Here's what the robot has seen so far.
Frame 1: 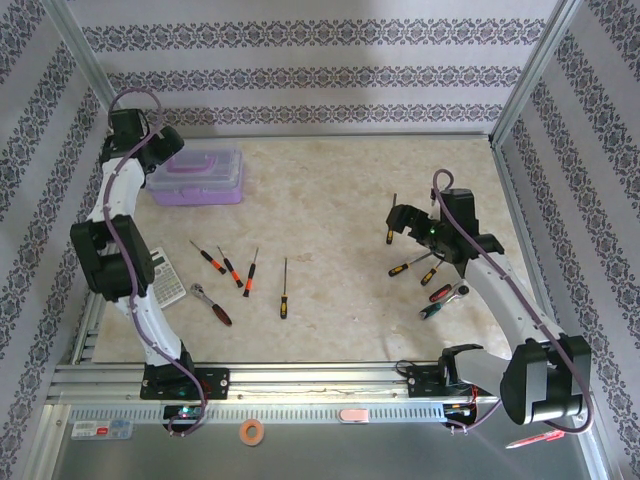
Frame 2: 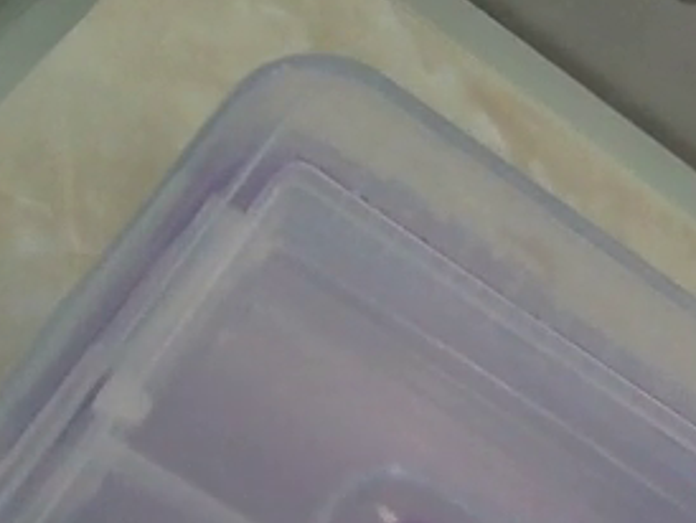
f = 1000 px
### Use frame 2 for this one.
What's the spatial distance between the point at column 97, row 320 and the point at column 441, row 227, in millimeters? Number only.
104

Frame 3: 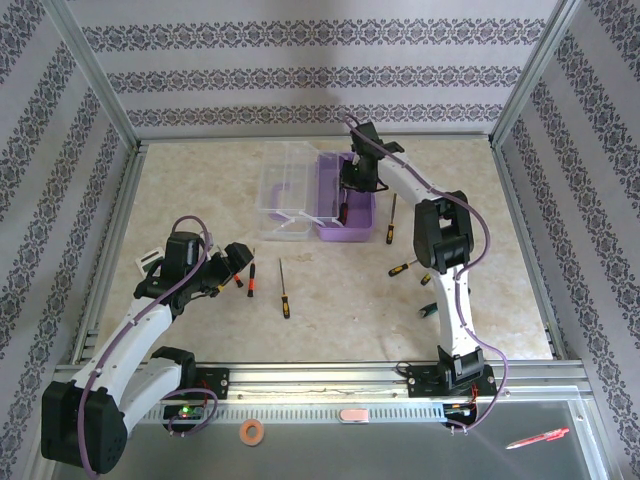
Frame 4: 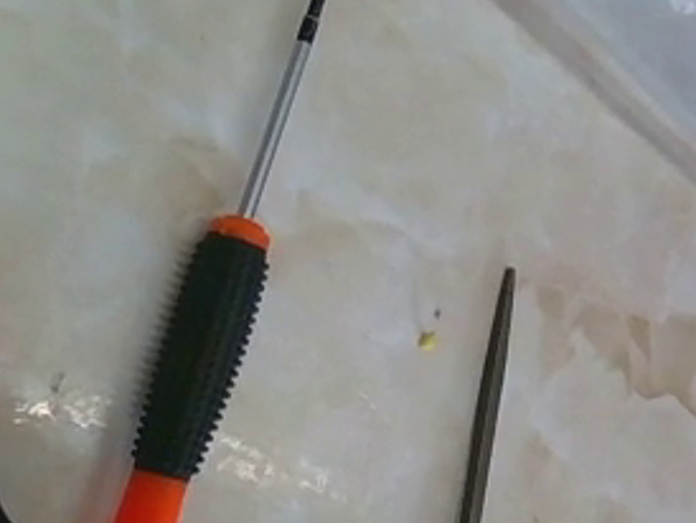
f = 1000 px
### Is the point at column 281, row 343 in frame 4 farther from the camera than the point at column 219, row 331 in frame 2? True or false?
false

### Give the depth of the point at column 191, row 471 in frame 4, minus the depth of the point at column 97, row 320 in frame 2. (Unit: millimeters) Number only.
-102

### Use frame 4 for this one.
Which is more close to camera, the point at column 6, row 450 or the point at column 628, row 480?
point at column 6, row 450

